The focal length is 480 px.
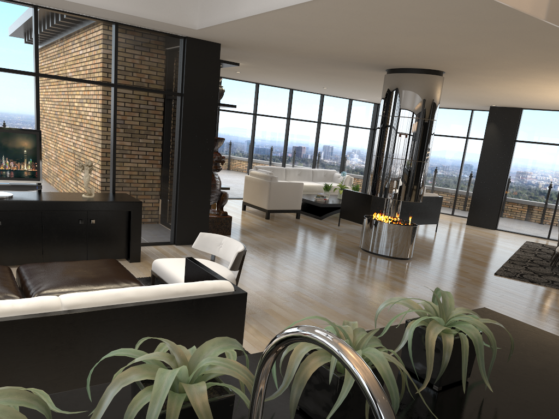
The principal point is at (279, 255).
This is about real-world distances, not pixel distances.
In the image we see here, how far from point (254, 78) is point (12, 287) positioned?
8.21 m

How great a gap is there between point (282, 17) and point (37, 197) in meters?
3.18

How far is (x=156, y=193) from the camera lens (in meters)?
6.52

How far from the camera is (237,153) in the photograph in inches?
453

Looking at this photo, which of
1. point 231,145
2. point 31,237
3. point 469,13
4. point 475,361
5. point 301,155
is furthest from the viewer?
point 301,155

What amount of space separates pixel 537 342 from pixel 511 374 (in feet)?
1.17

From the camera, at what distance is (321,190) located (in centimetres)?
1199

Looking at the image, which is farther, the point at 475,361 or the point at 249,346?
the point at 249,346

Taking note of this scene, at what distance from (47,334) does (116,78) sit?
14.5 ft

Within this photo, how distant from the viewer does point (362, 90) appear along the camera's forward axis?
10.4 m

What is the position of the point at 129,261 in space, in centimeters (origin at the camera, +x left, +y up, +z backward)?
(179, -7, -575)

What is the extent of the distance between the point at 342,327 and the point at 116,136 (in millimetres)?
5567

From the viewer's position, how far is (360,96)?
1186 centimetres

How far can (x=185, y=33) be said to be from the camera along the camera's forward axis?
231 inches

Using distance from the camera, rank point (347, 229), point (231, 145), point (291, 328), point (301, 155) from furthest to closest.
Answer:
point (301, 155)
point (231, 145)
point (347, 229)
point (291, 328)

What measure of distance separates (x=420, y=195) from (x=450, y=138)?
6.42 metres

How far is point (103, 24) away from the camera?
5628 mm

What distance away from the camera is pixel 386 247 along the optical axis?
7.34 metres

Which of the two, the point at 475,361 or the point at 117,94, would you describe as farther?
the point at 117,94

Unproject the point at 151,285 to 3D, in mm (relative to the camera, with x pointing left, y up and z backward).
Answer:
(1212, -279, -4564)

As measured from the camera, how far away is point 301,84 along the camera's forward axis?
10493 mm

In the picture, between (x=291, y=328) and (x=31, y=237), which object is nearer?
(x=291, y=328)

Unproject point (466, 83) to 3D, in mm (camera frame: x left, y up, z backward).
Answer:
(-2984, 2745, -7692)
